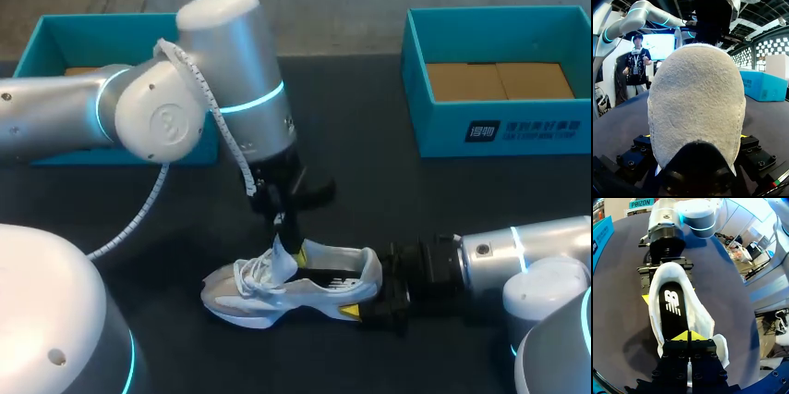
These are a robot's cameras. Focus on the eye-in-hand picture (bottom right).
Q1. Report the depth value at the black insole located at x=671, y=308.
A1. 18.1 centimeters

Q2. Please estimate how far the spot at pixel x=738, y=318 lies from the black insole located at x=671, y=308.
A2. 24.0 centimeters

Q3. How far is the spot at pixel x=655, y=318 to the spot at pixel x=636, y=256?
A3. 25.1 centimeters

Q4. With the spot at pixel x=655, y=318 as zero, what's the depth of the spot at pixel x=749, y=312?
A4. 16.8 centimeters

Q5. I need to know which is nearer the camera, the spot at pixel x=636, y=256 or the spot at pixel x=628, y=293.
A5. the spot at pixel x=628, y=293

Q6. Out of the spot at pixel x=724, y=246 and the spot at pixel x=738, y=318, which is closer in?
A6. the spot at pixel x=738, y=318

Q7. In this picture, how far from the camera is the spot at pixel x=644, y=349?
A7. 16.1 centimeters

